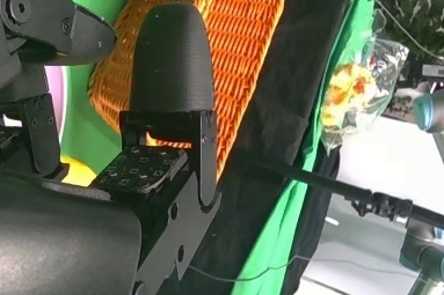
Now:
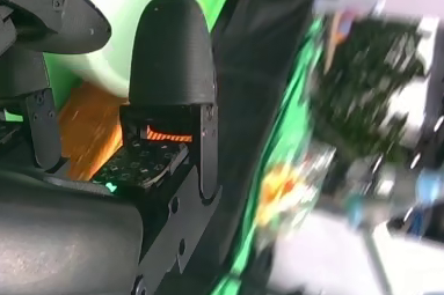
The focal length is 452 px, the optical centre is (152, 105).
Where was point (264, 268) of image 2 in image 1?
[333, 169]
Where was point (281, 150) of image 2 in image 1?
[353, 47]
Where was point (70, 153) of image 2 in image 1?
hidden
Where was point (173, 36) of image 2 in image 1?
moved
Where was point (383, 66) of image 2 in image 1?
out of view
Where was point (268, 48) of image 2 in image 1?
out of view
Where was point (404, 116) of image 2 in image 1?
out of view
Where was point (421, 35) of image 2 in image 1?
out of view
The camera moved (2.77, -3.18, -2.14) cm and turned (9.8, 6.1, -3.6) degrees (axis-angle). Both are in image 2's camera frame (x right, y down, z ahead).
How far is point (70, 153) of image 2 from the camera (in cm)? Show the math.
In image 1: hidden, so can't triangulate
Estimated depth ≈ 37.3 cm
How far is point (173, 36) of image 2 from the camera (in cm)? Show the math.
In image 1: it moved, so can't triangulate
Estimated depth ≈ 16.0 cm
